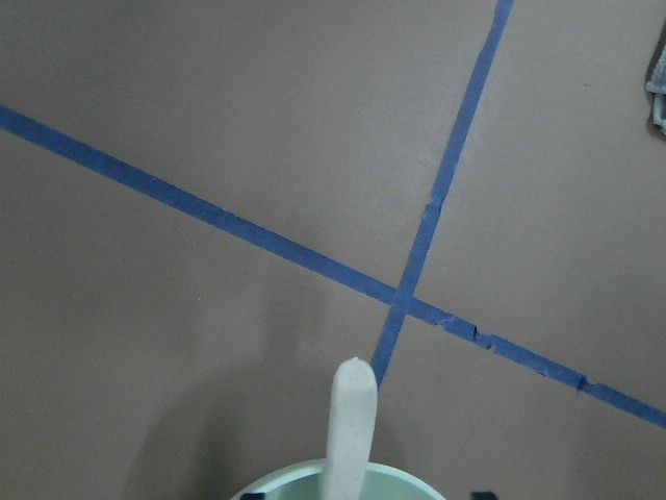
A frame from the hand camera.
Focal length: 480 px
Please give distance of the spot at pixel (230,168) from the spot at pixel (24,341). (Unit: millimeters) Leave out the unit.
120
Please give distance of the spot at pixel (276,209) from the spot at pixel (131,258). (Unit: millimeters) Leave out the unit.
73
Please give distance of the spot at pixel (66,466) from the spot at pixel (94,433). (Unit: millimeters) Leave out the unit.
17
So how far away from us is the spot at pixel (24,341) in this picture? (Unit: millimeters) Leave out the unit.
209
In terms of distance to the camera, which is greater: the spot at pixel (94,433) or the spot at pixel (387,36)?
spot at pixel (387,36)
